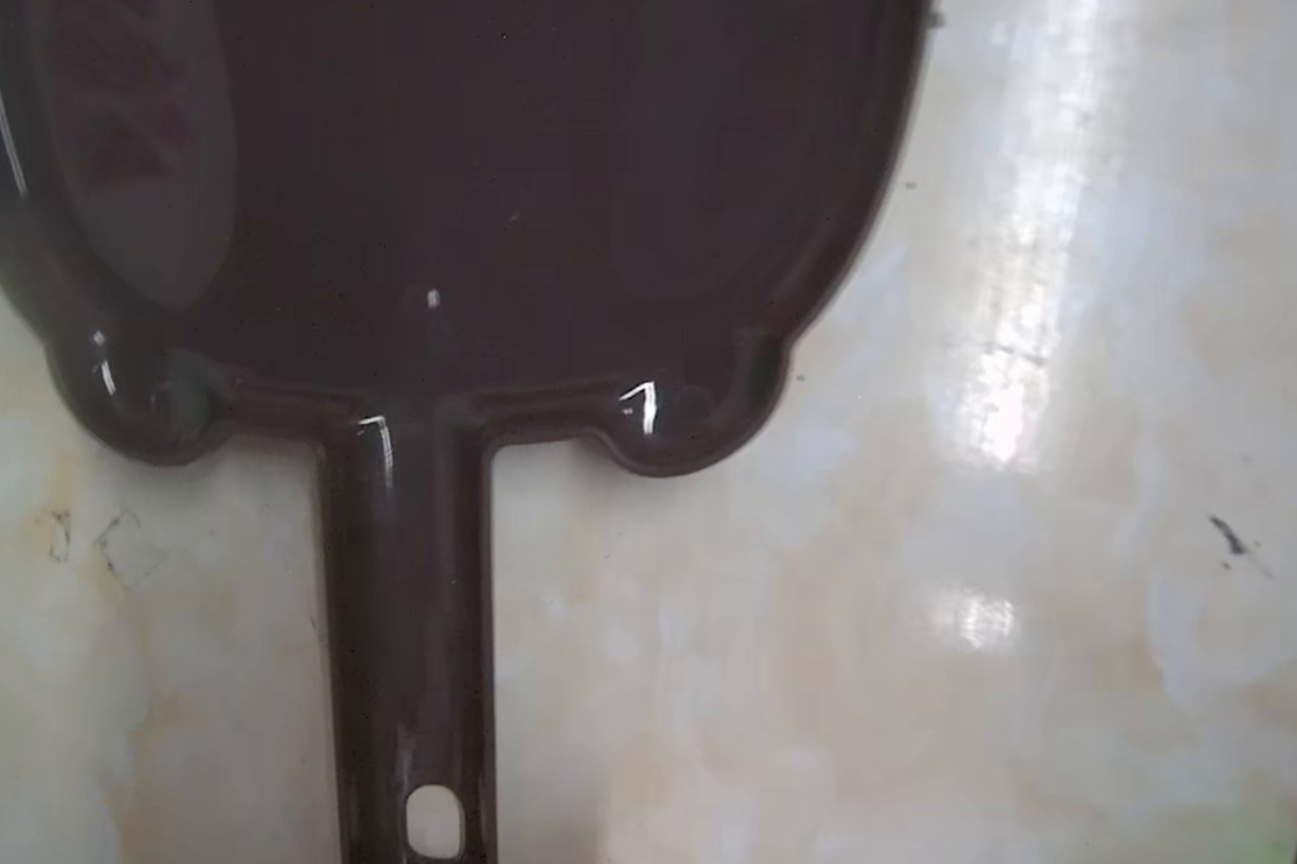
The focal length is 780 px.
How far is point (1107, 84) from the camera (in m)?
0.12
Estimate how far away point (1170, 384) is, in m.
0.13
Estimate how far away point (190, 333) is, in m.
0.14
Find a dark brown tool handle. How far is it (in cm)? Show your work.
Pixel: (405, 467)
Edges: (334, 714), (492, 710)
Apparent size = √((492 - 334)² + (714 - 710)²) = 158 px
True size ≈ 3.0 cm
Distance = focal length × true size / apparent size = 780 × 3.0 / 158 = 14.8 cm
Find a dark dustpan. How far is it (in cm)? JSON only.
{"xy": [422, 167], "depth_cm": 13.1}
